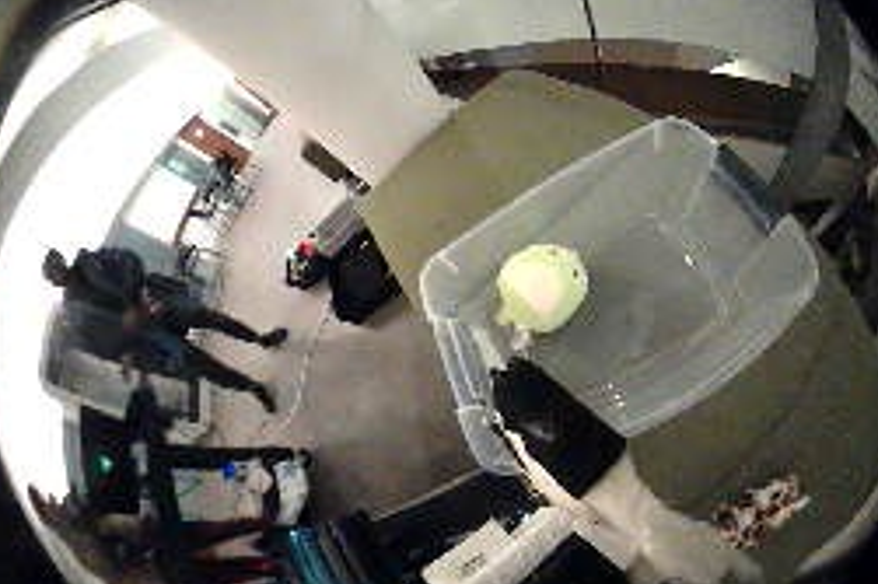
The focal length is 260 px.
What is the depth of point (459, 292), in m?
0.455
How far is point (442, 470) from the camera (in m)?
0.979
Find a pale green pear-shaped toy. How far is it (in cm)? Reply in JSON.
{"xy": [540, 281], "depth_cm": 36.3}
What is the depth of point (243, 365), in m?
2.103
